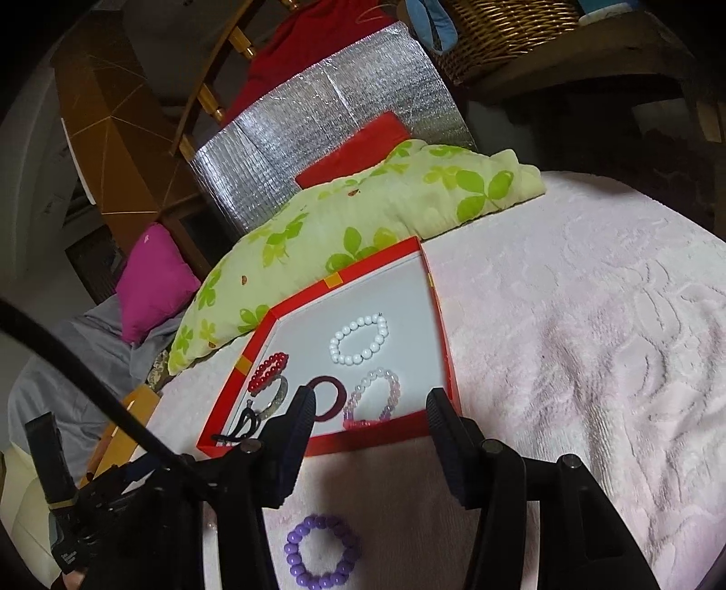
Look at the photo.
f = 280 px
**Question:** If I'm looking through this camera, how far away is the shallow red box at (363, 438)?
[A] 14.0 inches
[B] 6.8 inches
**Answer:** B

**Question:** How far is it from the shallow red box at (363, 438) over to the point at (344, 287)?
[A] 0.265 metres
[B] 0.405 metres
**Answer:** A

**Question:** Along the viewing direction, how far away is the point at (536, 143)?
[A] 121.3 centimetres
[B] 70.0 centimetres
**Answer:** B

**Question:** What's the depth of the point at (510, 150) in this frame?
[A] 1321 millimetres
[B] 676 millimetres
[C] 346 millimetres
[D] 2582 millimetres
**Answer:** C

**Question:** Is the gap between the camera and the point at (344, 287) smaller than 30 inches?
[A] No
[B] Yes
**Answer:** B

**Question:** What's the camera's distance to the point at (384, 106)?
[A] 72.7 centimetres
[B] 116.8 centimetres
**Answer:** A

